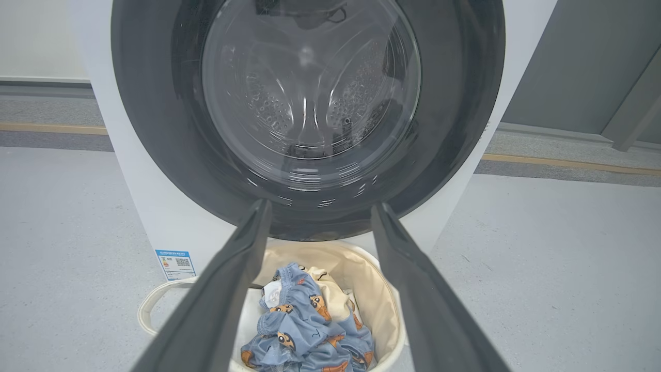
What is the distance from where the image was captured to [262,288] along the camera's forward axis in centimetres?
53.6

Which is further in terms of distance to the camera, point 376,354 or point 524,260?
point 524,260

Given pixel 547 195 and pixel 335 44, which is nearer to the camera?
pixel 335 44

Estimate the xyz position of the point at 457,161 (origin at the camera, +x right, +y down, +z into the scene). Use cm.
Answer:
(20.0, -5.9, 40.5)

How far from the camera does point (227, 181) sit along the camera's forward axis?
0.414m

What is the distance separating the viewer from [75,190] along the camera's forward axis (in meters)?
0.874

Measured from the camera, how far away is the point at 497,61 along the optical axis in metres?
0.310

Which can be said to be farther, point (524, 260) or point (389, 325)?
point (524, 260)

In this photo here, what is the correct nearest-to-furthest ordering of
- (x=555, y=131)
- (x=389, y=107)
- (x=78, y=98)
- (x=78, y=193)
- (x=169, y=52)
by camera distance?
(x=169, y=52) → (x=389, y=107) → (x=78, y=193) → (x=78, y=98) → (x=555, y=131)

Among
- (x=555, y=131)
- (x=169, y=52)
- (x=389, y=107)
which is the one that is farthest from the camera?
(x=555, y=131)

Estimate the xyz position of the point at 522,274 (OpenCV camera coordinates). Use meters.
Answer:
(0.636, 0.255, 0.832)

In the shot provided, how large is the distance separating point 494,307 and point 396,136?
24.50 inches

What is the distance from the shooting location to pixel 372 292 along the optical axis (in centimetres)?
50.2

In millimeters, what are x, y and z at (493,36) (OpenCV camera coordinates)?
(191, -194, 291)

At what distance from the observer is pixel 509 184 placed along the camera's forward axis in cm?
131.9

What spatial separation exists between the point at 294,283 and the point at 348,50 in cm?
39.6

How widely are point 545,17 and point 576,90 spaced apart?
1.848 meters

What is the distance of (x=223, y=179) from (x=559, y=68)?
6.623 ft

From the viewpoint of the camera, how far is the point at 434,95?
0.357 meters

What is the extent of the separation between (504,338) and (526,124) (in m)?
1.564

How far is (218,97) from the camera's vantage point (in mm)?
366

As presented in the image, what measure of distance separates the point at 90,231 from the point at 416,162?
0.957 metres

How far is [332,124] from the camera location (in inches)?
16.24
